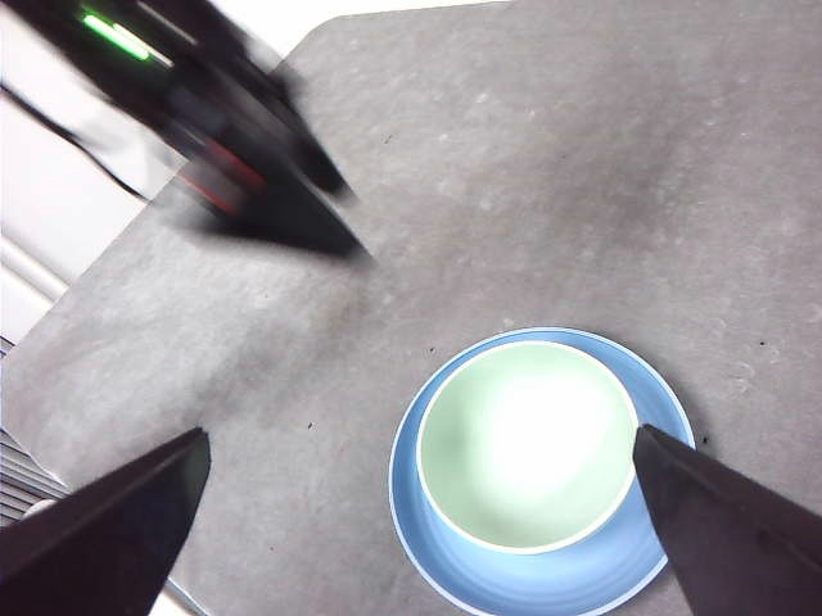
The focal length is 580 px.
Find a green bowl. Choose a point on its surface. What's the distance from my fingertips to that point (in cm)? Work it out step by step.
Where the fingertips would meet: at (425, 445), depth ~ 12.3 cm
Green bowl: at (527, 436), depth ~ 41.4 cm
Ahead = object depth - fingertip depth = 41.4 - 12.3 = 29.1 cm
Right of the fingertips ~ 7.5 cm
Down from the fingertips ~ 6.4 cm
Distance = sqrt(ahead**2 + right**2 + down**2) = sqrt(29.1**2 + 7.5**2 + 6.4**2) = 30.7 cm
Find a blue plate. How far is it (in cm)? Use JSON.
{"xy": [595, 574], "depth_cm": 34.4}
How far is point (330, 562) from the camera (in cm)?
41.2
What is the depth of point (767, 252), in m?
0.429
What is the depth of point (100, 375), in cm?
63.3
